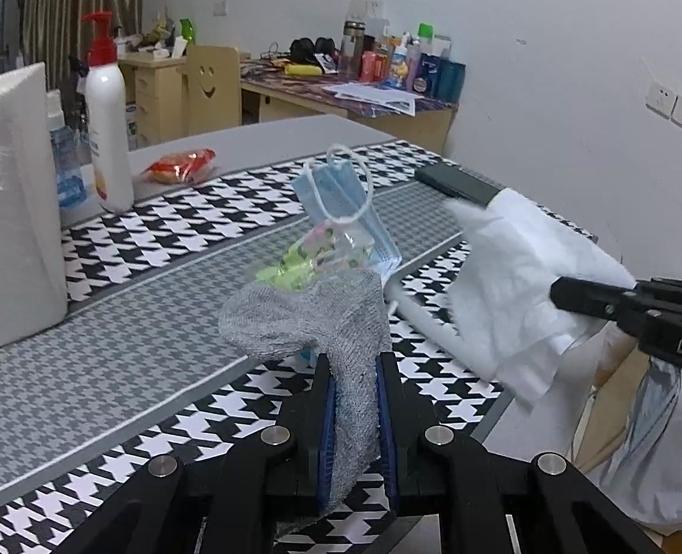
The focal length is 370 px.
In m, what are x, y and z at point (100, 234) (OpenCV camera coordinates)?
(-0.225, -0.038, 0.291)

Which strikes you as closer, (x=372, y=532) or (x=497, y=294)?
(x=372, y=532)

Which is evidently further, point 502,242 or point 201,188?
point 201,188

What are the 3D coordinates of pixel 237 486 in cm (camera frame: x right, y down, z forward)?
(-2.1, 4.2, 6.4)

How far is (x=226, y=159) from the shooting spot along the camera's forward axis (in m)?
0.45

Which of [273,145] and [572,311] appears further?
[273,145]

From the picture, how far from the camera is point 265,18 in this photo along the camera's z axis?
155.3cm

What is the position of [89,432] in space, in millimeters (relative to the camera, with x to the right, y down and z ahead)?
(-138, 85, 154)

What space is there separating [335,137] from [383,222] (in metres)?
0.27

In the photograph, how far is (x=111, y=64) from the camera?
0.803 ft

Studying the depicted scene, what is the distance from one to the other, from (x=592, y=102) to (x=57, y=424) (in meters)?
1.29

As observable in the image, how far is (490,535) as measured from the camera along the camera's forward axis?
0.161 feet

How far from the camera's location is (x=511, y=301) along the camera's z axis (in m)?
0.21

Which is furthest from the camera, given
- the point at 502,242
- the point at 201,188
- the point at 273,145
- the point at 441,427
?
the point at 273,145

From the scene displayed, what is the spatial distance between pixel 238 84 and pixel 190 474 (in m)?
1.12

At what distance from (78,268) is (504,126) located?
1.22 m

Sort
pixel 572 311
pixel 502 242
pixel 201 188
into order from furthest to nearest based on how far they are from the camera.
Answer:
pixel 201 188
pixel 502 242
pixel 572 311

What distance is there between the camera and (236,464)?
0.07 meters

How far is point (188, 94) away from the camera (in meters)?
1.26

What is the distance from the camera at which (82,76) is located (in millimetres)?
2099

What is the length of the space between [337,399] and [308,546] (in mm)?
89

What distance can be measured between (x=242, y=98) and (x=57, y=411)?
1123 mm

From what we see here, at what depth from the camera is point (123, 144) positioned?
0.942 feet
